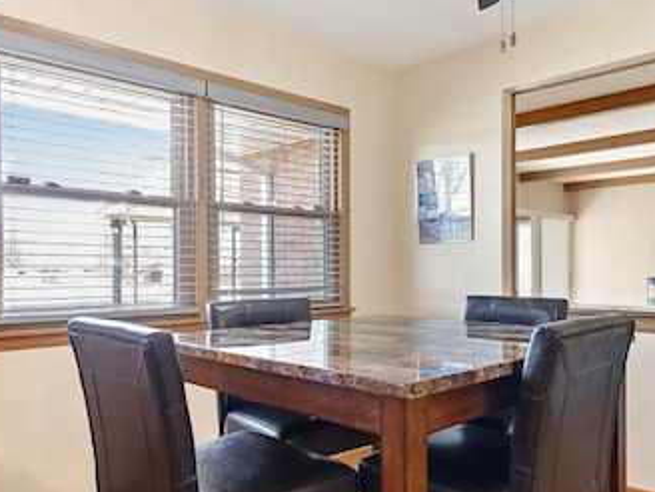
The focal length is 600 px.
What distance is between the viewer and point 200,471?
4.76 ft

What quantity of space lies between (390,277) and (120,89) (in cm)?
204

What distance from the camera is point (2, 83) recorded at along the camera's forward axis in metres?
2.46

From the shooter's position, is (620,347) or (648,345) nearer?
(620,347)

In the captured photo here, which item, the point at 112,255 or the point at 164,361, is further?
the point at 112,255

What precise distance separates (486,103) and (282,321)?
6.24 ft

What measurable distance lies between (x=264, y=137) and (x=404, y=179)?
1059 millimetres

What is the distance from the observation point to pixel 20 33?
8.08 ft

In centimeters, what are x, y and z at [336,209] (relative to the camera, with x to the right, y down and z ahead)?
(6, -23, 373)

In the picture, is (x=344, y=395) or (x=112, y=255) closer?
(x=344, y=395)

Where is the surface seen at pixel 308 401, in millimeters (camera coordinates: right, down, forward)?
(-41, 357, 1358)

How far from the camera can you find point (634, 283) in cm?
765

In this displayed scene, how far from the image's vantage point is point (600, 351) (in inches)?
52.3

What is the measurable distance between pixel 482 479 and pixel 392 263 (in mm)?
2672

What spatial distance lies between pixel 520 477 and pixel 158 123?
237cm

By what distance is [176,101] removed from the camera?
299 centimetres

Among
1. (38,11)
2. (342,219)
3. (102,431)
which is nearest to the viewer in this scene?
(102,431)

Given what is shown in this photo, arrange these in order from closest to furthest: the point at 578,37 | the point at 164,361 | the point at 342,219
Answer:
the point at 164,361 < the point at 578,37 < the point at 342,219

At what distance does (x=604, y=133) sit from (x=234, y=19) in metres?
3.84

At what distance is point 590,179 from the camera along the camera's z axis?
7851mm

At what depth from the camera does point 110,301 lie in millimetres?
2753

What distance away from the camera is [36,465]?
2447mm

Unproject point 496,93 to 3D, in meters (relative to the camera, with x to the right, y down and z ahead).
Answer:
(0.99, -0.88, 3.45)
